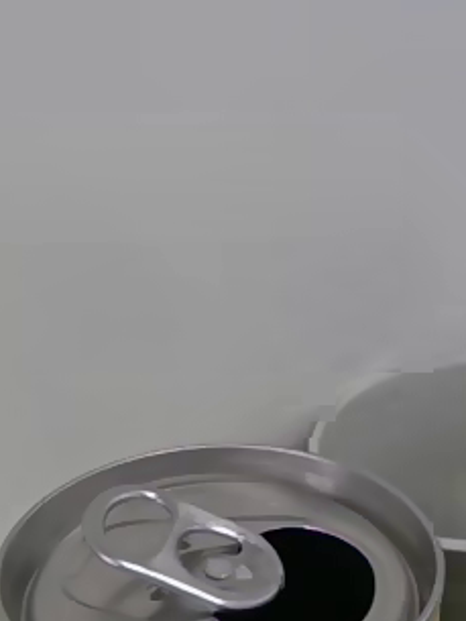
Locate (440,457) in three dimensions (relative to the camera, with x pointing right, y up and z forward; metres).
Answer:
(0.147, -0.104, 0.557)

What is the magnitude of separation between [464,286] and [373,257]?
0.092 meters

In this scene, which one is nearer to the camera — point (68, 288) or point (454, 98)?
point (68, 288)

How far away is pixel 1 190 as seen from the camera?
14.78 inches

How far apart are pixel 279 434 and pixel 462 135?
229 mm

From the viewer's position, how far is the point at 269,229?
0.464 metres

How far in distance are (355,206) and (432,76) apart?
0.097 metres

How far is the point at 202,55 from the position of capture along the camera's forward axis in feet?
1.379

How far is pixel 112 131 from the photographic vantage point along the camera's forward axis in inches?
15.77

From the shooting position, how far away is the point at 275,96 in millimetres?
451

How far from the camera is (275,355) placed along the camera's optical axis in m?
0.485

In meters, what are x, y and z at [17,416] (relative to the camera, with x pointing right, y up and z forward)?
(-0.108, -0.053, 0.399)

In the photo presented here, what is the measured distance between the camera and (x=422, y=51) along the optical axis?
1.643 ft

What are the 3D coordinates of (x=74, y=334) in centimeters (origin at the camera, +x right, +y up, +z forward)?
(-8.1, -1.3, 40.8)

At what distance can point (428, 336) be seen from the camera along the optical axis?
1.831 feet

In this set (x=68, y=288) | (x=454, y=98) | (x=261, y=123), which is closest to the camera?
(x=68, y=288)

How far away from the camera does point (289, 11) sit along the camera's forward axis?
0.445 m

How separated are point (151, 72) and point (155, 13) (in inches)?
1.08

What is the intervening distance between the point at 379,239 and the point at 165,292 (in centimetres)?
15.5

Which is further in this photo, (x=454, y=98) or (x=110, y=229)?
(x=454, y=98)

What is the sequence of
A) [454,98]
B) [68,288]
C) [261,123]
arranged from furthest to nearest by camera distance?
[454,98]
[261,123]
[68,288]

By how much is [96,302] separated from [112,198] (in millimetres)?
53

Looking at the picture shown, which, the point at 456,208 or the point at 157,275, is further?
the point at 456,208
